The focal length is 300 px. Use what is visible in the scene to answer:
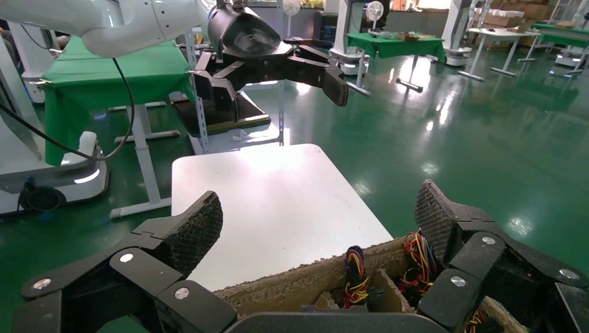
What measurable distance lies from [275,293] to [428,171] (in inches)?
82.35

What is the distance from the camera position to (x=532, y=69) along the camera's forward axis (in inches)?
175.27

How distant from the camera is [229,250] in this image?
729 mm

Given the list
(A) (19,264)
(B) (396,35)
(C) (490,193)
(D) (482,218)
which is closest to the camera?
(D) (482,218)

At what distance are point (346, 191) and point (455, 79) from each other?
393.8 centimetres

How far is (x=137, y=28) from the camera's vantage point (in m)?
0.47

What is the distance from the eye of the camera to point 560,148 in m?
2.56

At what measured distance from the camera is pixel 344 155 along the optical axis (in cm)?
238.9

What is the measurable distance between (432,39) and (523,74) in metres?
1.99

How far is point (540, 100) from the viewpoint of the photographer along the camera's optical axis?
3495 mm

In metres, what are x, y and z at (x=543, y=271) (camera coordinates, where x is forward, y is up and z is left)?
(0.085, -0.029, -0.070)

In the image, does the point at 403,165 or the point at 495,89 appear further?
the point at 495,89

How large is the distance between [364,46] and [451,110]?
1.14m

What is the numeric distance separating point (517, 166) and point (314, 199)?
2.17 metres

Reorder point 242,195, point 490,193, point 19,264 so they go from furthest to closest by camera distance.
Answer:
point 490,193
point 19,264
point 242,195

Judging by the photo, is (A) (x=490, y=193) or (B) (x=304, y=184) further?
(A) (x=490, y=193)

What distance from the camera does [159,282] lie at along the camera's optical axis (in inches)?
3.11

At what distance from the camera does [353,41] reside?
3408 mm

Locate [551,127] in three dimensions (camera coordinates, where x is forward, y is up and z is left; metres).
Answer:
(2.899, 0.412, -2.455)

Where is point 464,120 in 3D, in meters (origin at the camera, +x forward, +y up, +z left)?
(2.972, 0.489, -1.650)

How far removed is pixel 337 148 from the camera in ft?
8.10

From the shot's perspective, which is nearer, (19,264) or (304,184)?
(304,184)

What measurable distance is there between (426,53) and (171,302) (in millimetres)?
3876
